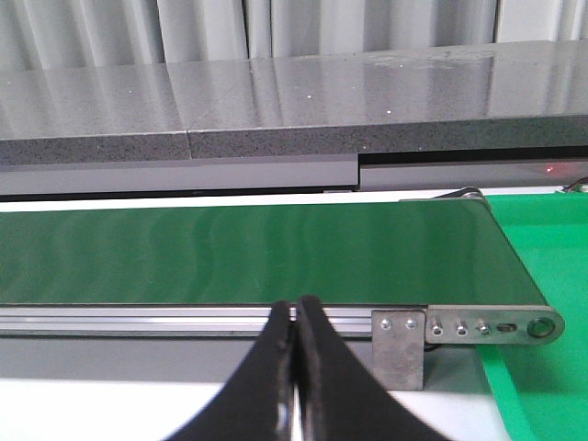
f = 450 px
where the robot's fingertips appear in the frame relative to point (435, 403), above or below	above
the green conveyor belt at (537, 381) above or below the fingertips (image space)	below
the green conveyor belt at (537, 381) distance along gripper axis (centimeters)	15.5
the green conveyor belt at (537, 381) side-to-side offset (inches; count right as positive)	6.5
